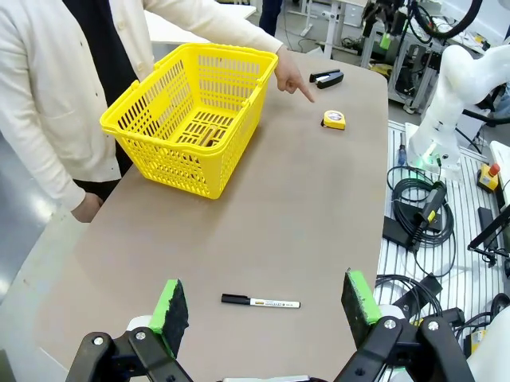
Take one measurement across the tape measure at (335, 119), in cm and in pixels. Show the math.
Real span ≈ 5.9 cm
Edge pixels: (323, 117), (345, 121)
Span in the image = √((345 − 323)² + (121 − 117)²) = 22 px
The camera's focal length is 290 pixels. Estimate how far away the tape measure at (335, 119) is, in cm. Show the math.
Distance from the camera = focal length × real span ÷ span in the image = 290 × 5.9 ÷ 22 = 77.8 cm
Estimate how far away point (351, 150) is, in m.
0.702
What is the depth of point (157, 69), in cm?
58.6
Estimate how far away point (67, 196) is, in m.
0.545
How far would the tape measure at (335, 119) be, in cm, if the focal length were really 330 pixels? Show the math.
Distance from the camera = focal length × real span ÷ span in the image = 330 × 5.9 ÷ 22 = 88.5 cm
